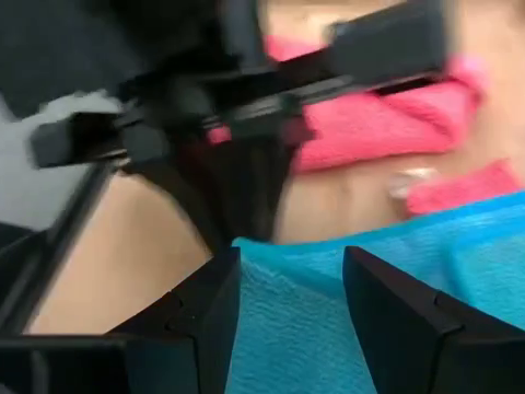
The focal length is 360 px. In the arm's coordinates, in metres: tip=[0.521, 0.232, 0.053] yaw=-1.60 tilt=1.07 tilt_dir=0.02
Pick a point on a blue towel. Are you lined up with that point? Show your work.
Blue towel: at (296, 351)
Going straight down, the gripper lands at: (302, 323)
Error right in the image ≈ -0.003 m
Error up in the image ≈ -0.011 m
Image right, in the arm's axes = (cos(yaw), sin(yaw)) = (cos(-1.60), sin(-1.60)) = (-0.029, -1.000)
Image up, in the arm's axes = (-sin(yaw), cos(yaw)) = (1.000, -0.029)
Move = error right × image right + error up × image up = -0.003 × (-0.029, -1.000) + (-0.011) × (1.000, -0.029) = (-0.011, 0.003) m
Goal = tip + move = (0.521, 0.232) + (-0.011, 0.003) = (0.510, 0.235) m
Length of the move = √((-0.011)² + 0.003²) = 0.011 m
Lined up (within 0.02 m)? 0.011 < 0.02, so yes
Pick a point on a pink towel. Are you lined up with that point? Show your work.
Pink towel: at (435, 196)
Going straight down, the gripper lands at: (302, 323)
Error right in the image ≈ 0.073 m
Error up in the image ≈ 0.064 m
Image right, in the arm's axes = (cos(yaw), sin(yaw)) = (cos(-1.60), sin(-1.60)) = (-0.029, -1.000)
Image up, in the arm's axes = (-sin(yaw), cos(yaw)) = (1.000, -0.029)
Move = error right × image right + error up × image up = 0.073 × (-0.029, -1.000) + 0.064 × (1.000, -0.029) = (0.062, -0.075) m
Goal = tip + move = (0.521, 0.232) + (0.062, -0.075) = (0.583, 0.157) m
Length of the move = √(0.062² + (-0.075)²) = 0.097 m
Lined up (within 0.02 m)? 0.097 ≥ 0.02, so no
